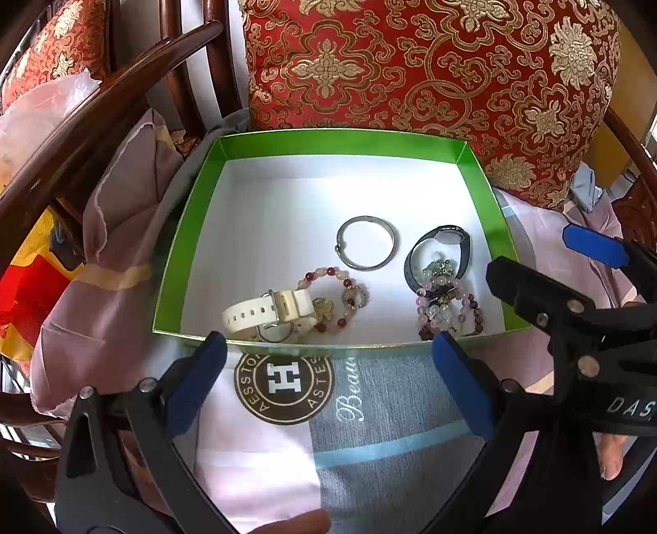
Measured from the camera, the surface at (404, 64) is 15.4 cm away.
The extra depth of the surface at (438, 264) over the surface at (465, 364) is 14.4 cm.
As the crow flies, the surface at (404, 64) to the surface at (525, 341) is 28.4 cm.
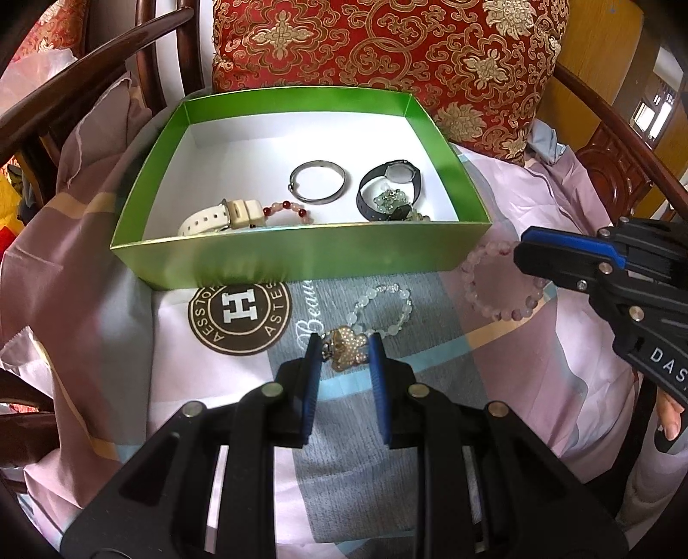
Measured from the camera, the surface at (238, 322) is 18.4 cm away.
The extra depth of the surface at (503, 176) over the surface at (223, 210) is 14.3 cm.
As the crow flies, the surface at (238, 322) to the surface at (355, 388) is 9.8 cm.
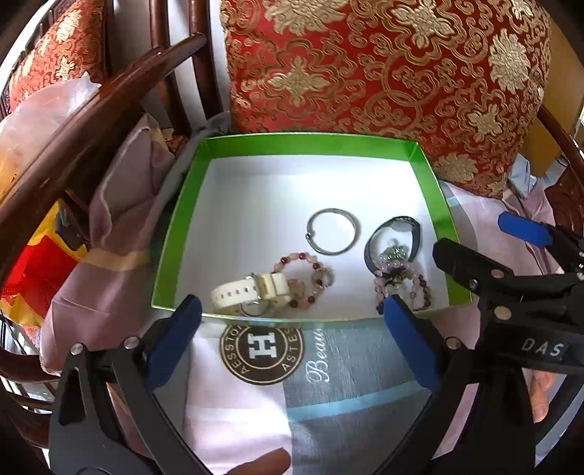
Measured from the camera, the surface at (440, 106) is 17.1 cm away.
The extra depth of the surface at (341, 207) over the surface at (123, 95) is 13.7 cm.
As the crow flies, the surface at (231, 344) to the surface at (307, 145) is 23.6 cm.
